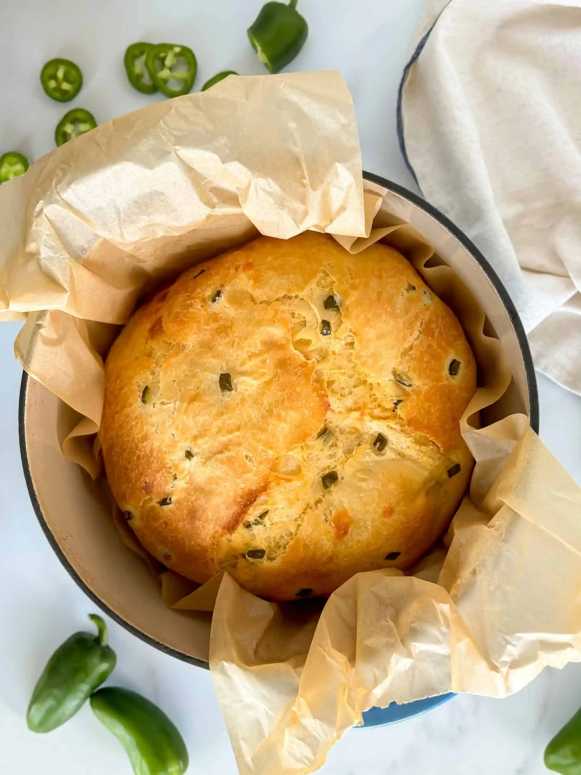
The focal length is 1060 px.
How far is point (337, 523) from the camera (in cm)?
53.2
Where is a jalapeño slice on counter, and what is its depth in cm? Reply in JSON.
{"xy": [171, 68], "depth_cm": 61.8}
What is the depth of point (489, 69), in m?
0.583
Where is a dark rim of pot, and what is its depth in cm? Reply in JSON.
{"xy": [529, 381], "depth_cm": 48.9}
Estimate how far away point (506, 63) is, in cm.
58.2
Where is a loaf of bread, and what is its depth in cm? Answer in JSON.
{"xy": [289, 418], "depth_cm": 52.7}
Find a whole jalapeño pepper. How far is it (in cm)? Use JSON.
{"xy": [70, 677], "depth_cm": 62.2}
